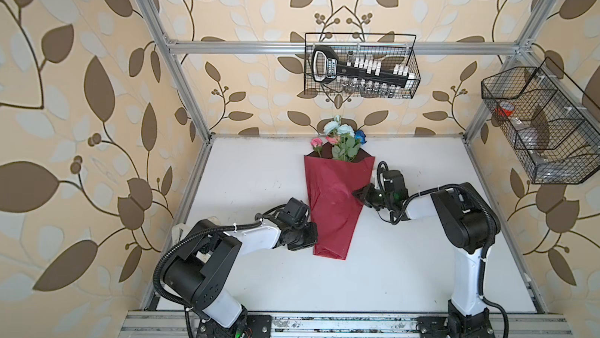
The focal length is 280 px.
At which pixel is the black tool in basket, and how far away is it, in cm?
(326, 67), 87.7 cm
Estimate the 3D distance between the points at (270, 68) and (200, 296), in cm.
80.7
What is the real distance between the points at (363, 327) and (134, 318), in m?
0.650
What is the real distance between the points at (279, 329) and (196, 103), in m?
0.897
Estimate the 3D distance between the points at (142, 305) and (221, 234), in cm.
58.0
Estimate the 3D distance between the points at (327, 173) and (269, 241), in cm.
44.7
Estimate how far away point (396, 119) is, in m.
1.198
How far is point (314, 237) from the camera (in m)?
0.817
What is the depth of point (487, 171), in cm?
115.5
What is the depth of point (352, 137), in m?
1.155
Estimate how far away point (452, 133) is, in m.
1.262
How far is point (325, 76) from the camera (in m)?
0.906
